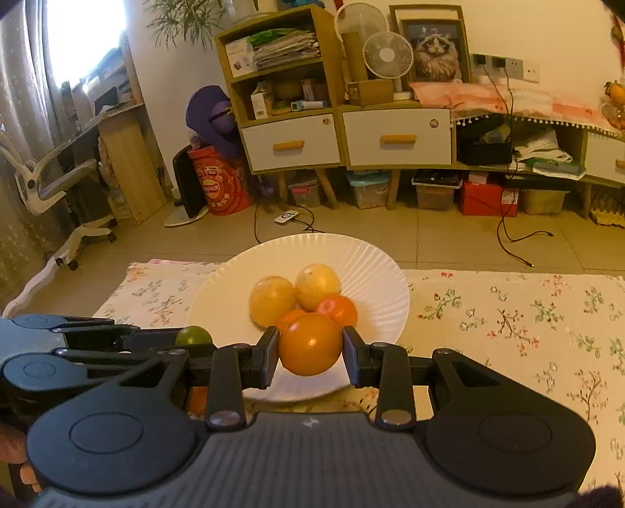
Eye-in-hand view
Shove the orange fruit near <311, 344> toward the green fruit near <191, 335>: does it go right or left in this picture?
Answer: left
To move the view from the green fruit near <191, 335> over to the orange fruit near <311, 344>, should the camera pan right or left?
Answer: right
